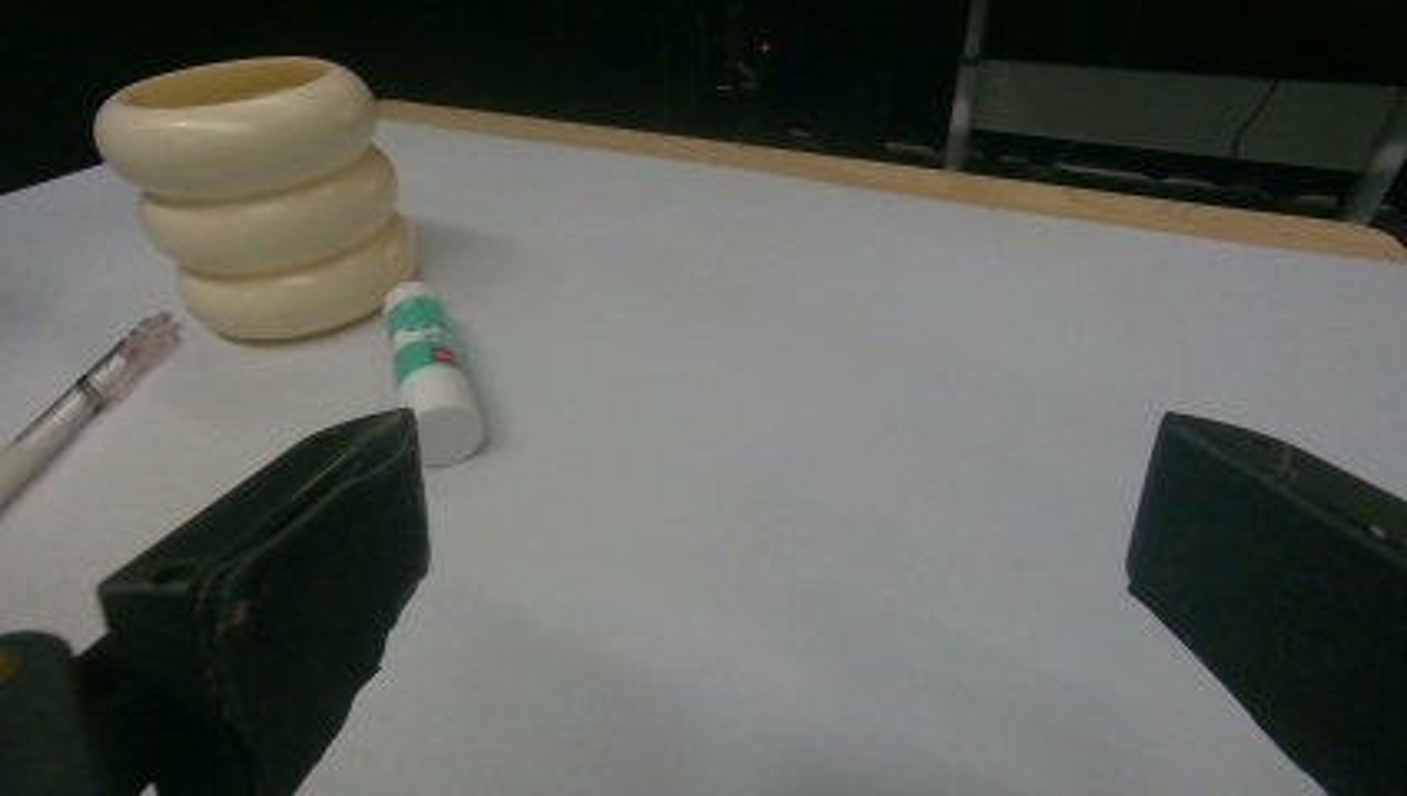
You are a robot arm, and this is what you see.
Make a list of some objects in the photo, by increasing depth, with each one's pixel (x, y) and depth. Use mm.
1. white glue stick: [429, 369]; 252 mm
2. cream ribbed vase: [270, 194]; 279 mm
3. clear white pen: [137, 353]; 302 mm

